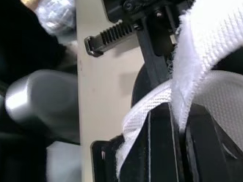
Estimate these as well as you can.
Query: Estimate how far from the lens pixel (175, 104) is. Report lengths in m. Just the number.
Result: 0.079
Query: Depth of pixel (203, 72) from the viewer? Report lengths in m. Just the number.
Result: 0.065
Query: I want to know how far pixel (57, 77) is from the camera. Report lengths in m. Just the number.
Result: 0.391
